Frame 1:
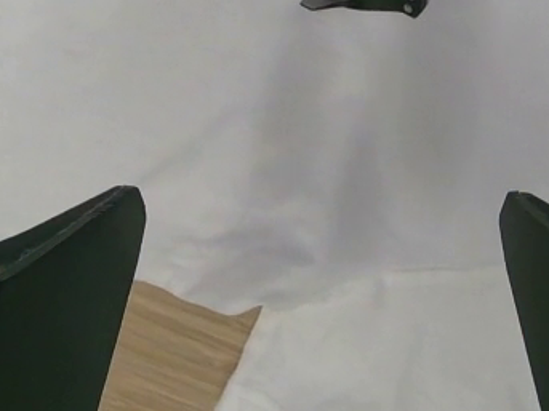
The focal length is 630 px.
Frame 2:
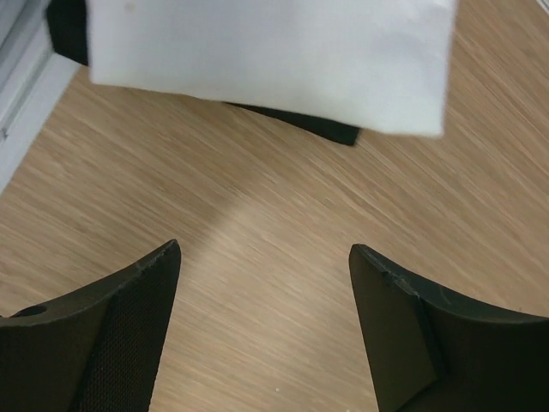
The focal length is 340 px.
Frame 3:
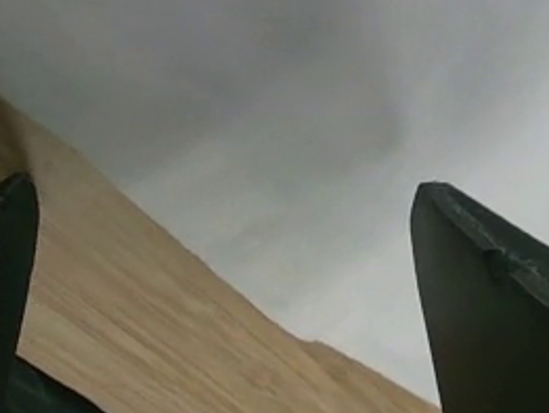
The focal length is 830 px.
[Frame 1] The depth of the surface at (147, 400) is 31.1 centimeters.
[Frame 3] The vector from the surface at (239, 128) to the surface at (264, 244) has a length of 3.0 centimeters.
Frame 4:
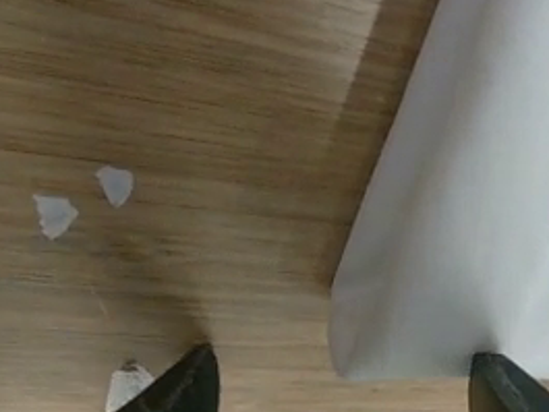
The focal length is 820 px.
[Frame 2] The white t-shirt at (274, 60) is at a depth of 19.4 centimeters.
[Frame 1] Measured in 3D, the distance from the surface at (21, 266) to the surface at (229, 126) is 17.9 centimeters.
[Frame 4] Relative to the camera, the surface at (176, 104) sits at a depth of 12.3 centimeters.
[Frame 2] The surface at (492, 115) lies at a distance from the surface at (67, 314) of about 33.1 centimeters.
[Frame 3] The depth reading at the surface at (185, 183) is 15.8 centimeters.
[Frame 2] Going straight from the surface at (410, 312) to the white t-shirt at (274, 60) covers 15.9 centimeters.
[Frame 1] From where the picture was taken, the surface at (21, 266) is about 10.1 centimeters away.
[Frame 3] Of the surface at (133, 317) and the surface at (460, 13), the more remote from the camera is the surface at (133, 317).
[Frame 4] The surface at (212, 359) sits 14.0 centimeters from the camera.
